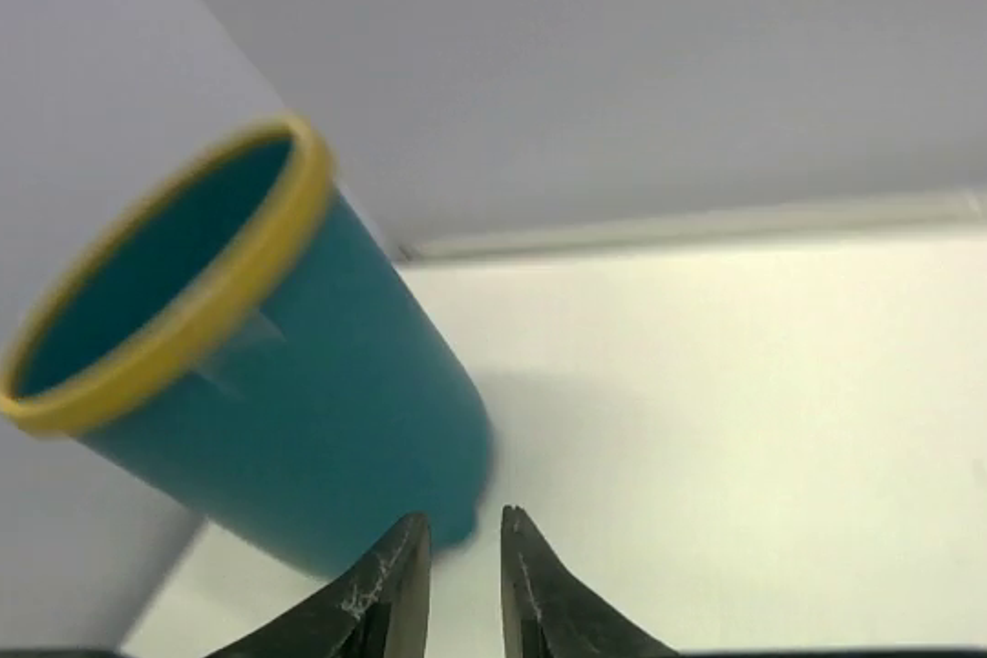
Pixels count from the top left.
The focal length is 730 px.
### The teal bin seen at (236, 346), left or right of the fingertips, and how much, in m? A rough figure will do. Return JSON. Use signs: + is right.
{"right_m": -0.12}

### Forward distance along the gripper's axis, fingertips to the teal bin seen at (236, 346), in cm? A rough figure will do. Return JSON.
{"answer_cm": 19}

